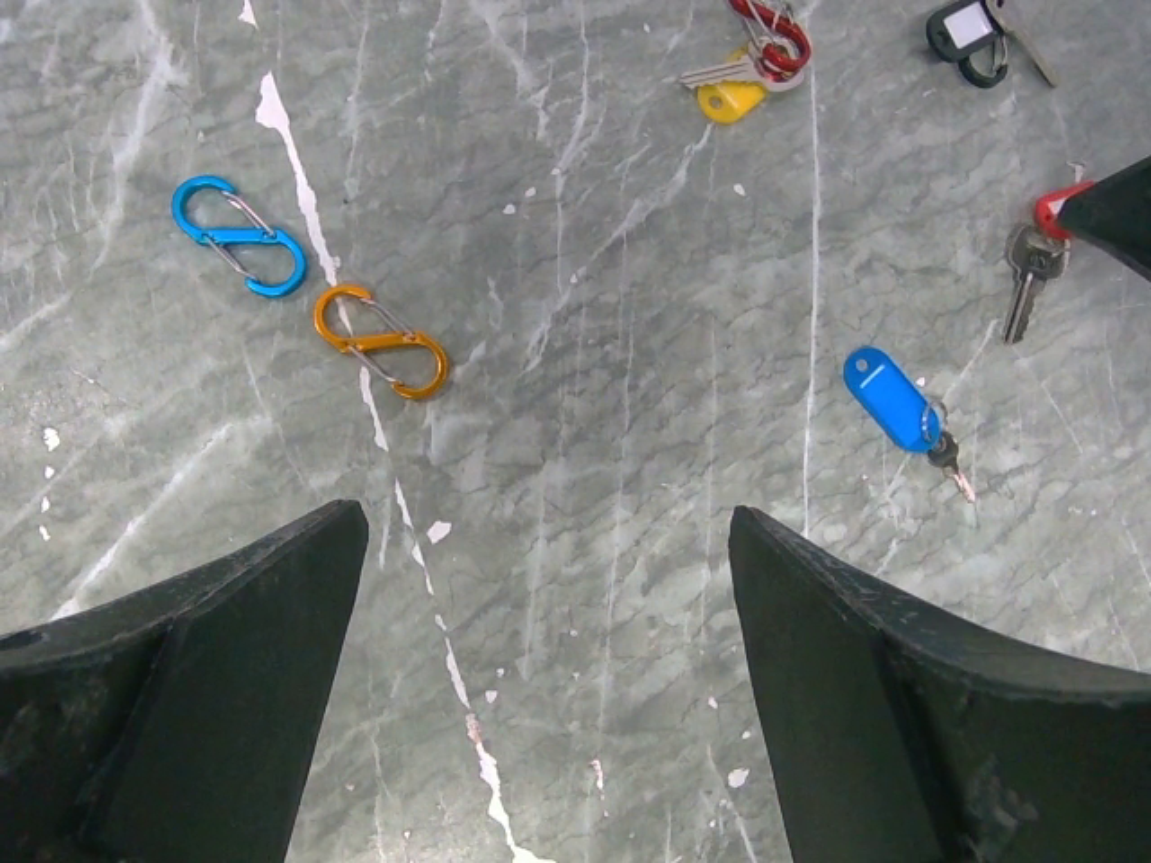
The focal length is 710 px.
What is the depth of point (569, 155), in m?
0.271
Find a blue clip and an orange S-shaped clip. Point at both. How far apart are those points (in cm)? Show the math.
Blue clip: at (261, 234), depth ≈ 24.2 cm
Orange S-shaped clip: at (401, 337), depth ≈ 24.7 cm
Offset in the image plane ≈ 5.9 cm
Depth offset = 24.7 - 24.2 = 0.5 cm
Straight-line distance = sqrt(offset in the image plane^2 + depth offset^2) = sqrt(5.9^2 + 0.5^2) = 5.9 cm
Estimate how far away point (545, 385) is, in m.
0.260
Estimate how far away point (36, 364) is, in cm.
22.9
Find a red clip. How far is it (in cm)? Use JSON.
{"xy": [1049, 205], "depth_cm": 30.3}
